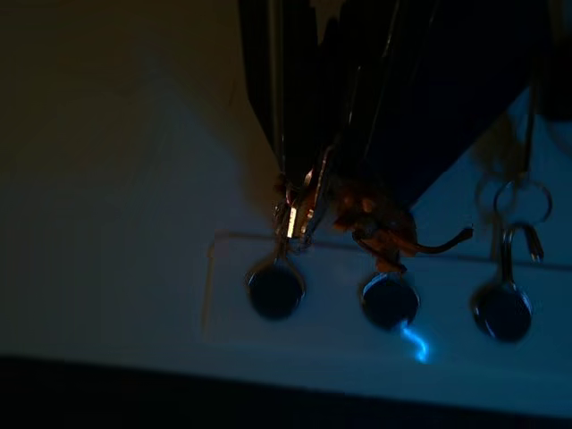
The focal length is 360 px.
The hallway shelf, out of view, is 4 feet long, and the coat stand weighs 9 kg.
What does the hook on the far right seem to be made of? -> It seems to be made of shiny metal.
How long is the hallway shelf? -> The hallway shelf is 4 feet long.
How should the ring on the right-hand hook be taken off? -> Lift it gently up and over the tip of the hook rather than pulling straight out.
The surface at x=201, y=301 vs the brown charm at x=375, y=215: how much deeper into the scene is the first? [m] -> Approximately 0.041 meters
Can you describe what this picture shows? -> It is a dim view of a pale rack with three hooks on a wall, with small metal pieces, a brown item and a ring hanging from them, large dark shapes above, and a bright blue glint near the middle hook.
